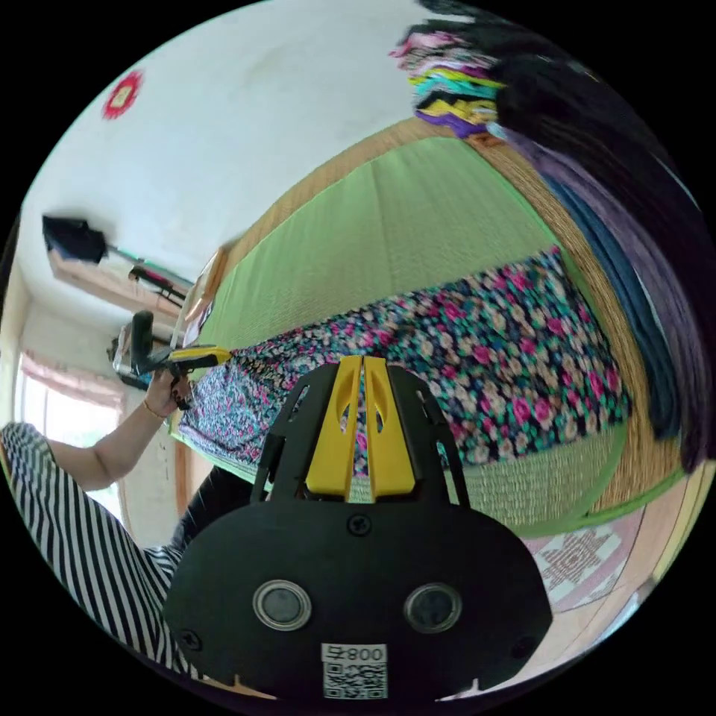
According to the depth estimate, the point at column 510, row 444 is 20.8 cm from the camera.
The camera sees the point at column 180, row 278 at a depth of 136.3 cm.
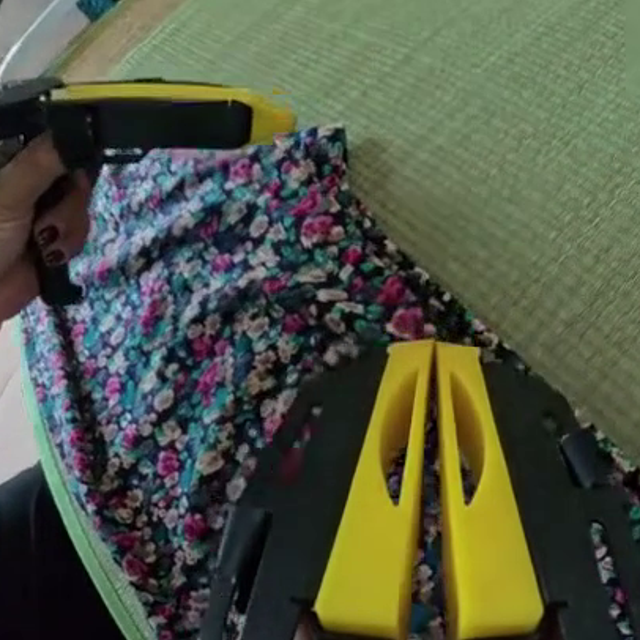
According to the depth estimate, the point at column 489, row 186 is 29.5 cm from the camera.
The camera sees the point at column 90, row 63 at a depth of 81.4 cm.
